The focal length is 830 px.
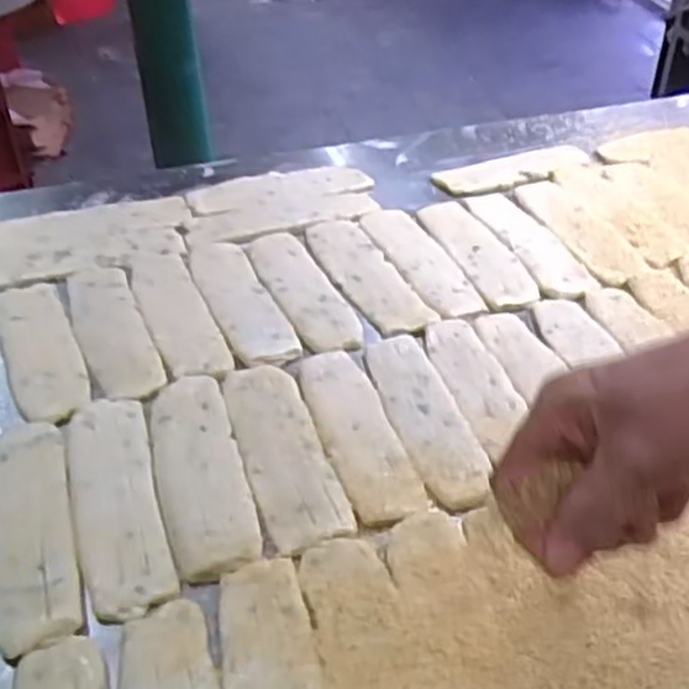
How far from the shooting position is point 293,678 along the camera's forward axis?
0.451 metres

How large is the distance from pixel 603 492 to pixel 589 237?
547 millimetres

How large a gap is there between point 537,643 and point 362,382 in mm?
253

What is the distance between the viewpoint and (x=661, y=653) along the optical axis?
1.503 ft

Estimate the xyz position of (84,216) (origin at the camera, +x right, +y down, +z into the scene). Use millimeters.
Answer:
(-261, -128, 852)

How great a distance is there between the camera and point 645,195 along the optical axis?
0.893 meters

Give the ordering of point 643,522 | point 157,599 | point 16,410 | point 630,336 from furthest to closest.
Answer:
1. point 630,336
2. point 16,410
3. point 157,599
4. point 643,522

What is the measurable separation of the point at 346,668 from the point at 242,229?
49.5 centimetres

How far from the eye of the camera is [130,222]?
0.844m

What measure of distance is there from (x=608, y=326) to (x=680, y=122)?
50.5cm

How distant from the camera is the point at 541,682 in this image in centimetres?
44.8

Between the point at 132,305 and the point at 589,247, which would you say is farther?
the point at 589,247

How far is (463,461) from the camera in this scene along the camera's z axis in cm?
58.0

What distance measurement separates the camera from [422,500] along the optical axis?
0.559 m

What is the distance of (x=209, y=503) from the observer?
55.1 centimetres

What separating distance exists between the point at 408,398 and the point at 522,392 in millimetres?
92

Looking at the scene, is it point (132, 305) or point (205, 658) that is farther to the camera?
point (132, 305)

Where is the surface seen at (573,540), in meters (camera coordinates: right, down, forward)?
(0.095, 0.081, 0.341)

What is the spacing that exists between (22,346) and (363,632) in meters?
0.379

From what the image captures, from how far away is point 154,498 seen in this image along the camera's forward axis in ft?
1.818

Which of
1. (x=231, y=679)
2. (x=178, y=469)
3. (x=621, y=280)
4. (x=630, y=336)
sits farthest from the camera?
(x=621, y=280)

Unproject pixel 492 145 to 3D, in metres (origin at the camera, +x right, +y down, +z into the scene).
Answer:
(0.181, -0.245, 1.020)

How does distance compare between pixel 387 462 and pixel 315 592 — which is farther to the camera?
pixel 387 462
